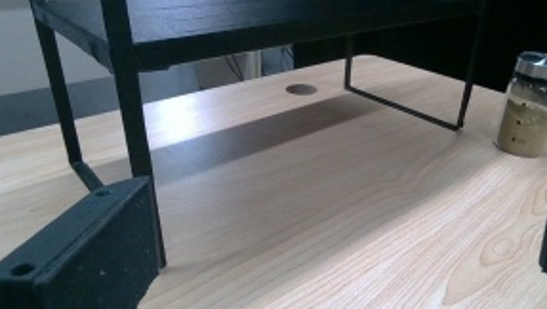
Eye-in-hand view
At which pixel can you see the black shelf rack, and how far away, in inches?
262,18, 14.1 in
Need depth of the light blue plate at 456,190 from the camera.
The camera can't see the light blue plate from here.
